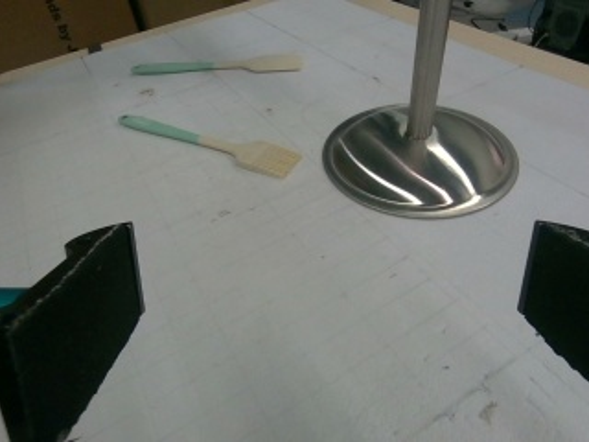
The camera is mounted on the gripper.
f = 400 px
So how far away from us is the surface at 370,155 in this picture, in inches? Close to 12.3 inches.
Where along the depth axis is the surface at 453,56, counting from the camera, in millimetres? Estimated at 438 millimetres.
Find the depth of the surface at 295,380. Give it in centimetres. Somewhere near 20.0 centimetres.
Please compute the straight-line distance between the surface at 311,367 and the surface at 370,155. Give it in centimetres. It's about 17.4 centimetres.
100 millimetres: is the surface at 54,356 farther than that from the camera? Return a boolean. False
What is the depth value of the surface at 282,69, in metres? That's 0.452 metres.
